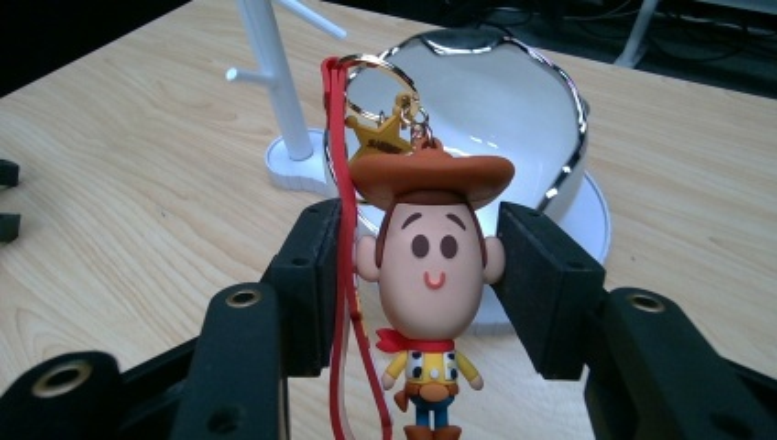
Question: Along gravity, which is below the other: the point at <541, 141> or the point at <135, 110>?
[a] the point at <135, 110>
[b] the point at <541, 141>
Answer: a

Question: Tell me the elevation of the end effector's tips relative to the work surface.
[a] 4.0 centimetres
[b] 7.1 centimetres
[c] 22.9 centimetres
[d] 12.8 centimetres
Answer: d

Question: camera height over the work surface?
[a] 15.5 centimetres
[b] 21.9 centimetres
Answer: b

